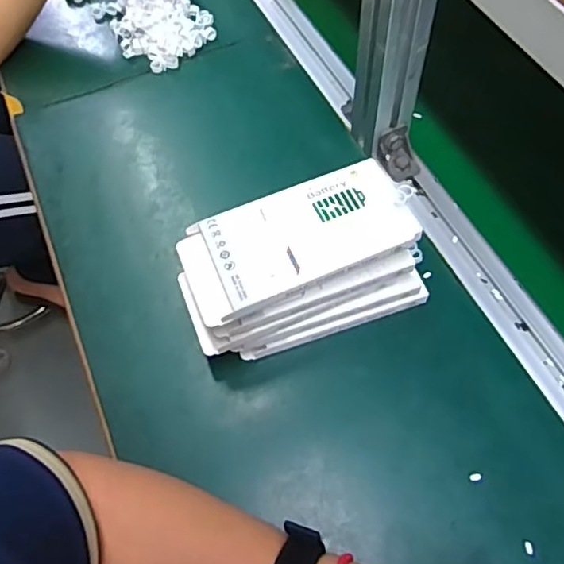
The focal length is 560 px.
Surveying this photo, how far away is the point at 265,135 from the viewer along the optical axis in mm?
539

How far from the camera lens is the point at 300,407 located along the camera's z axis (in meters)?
0.43

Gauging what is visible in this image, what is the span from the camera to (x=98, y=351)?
1.450 feet

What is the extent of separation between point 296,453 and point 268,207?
17.8 centimetres

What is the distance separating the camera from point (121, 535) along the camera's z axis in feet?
1.06

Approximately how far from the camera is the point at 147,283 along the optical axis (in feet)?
1.52

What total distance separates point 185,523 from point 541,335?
297 mm

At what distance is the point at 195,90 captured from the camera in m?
0.57

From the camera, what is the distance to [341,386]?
0.43 m

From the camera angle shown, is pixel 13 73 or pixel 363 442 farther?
pixel 13 73

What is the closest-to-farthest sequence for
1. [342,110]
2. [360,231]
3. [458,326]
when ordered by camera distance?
1. [360,231]
2. [458,326]
3. [342,110]

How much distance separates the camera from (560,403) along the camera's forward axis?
41.8 centimetres

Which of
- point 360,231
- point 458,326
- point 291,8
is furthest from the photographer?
point 291,8

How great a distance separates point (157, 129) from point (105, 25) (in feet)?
0.60

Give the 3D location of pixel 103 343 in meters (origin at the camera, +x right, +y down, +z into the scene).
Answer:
(-0.138, 0.045, 0.443)

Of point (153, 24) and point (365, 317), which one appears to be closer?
point (365, 317)

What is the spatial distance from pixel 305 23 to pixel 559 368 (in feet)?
1.49

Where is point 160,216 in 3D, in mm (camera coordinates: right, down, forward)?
(-106, -60, 493)

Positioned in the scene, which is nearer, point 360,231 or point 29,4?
point 360,231

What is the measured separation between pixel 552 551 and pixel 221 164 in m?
0.40

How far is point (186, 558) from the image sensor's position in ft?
1.05

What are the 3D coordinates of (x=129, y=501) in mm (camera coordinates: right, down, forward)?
(-86, 123, 331)

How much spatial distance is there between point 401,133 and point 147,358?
11.60 inches
